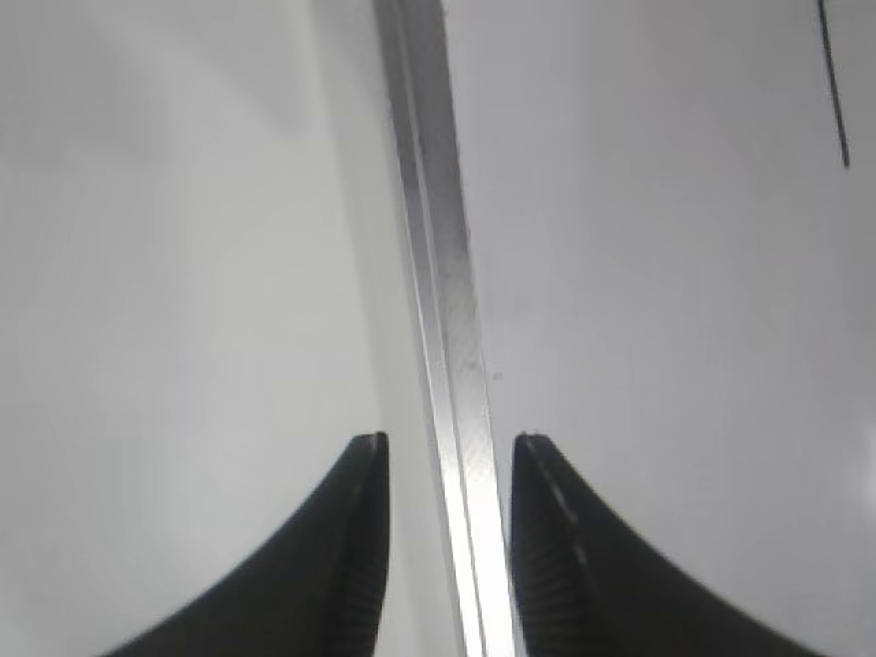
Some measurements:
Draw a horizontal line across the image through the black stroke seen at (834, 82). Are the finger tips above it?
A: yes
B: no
B
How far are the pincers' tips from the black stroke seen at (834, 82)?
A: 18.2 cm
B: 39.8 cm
A
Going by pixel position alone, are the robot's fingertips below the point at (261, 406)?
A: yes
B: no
A
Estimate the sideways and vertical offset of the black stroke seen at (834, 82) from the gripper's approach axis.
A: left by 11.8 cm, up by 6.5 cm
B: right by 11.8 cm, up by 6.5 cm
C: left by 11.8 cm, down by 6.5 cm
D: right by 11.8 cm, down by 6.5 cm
B
